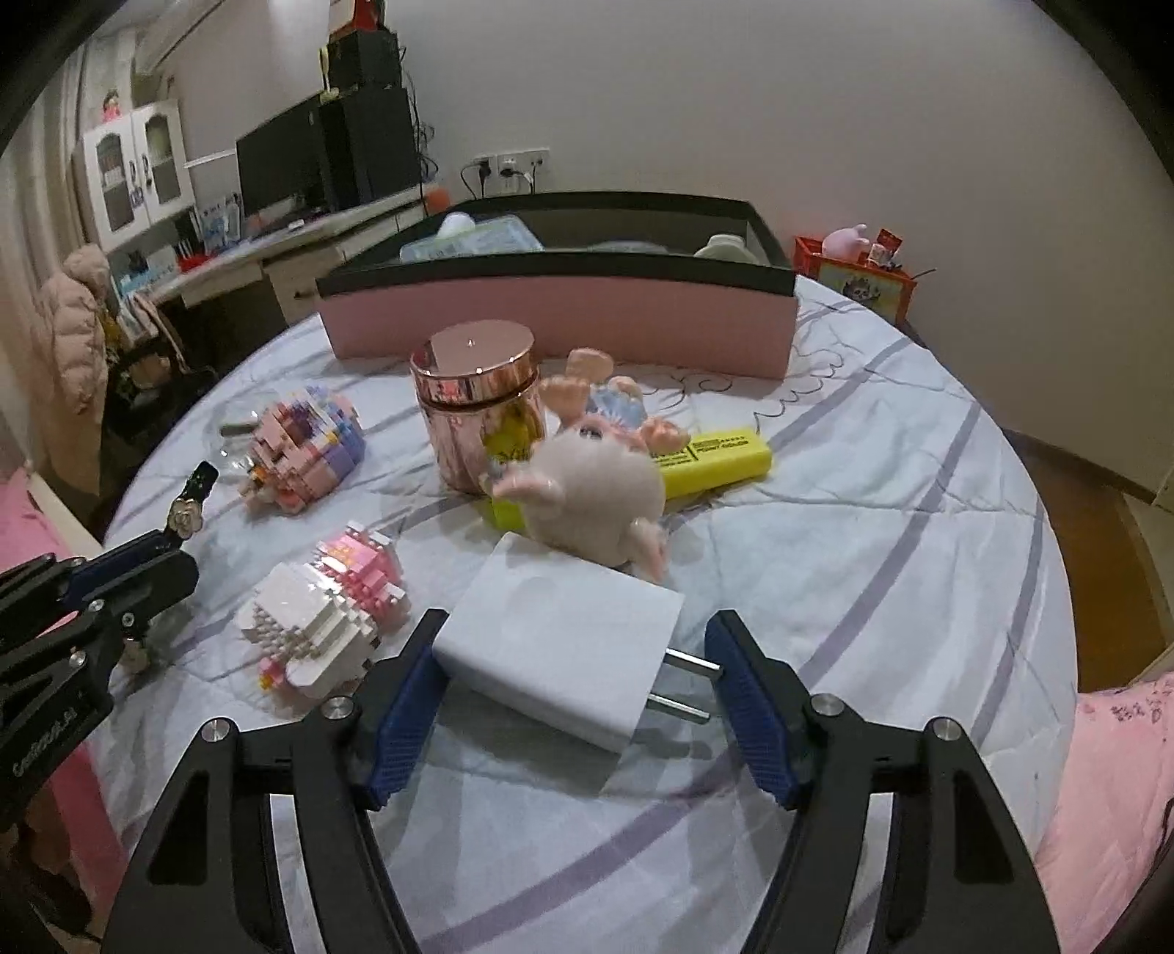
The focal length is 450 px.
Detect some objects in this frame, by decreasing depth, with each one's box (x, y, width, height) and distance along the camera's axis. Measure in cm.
- red box: [794, 236, 123, 91], 89.6 cm
- pig figurine: [821, 224, 51, 39], 88.5 cm
- pink black box: [318, 192, 480, 187], 19.3 cm
- purple pink block toy: [241, 386, 124, 128], 16.2 cm
- yellow highlighter: [655, 429, 118, 69], 15.1 cm
- rose gold jar: [410, 320, 135, 173], 13.7 cm
- pig figurine: [539, 348, 150, 107], 12.8 cm
- pig figurine: [489, 418, 178, 162], 10.2 cm

